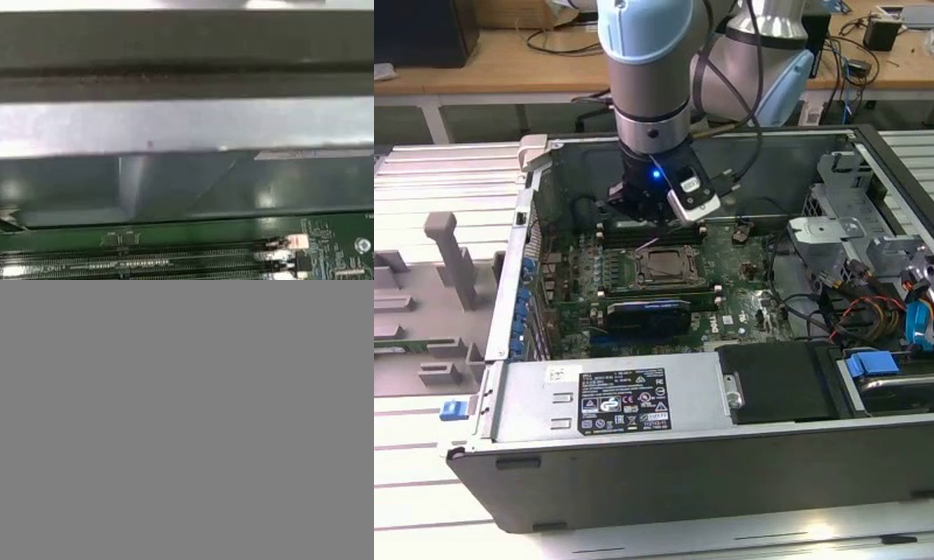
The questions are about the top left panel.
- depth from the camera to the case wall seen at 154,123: 2.0 in
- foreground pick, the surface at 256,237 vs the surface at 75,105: the surface at 75,105
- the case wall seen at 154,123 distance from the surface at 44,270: 6.1 in
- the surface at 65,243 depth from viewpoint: 7.3 in
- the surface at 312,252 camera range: 8.1 in
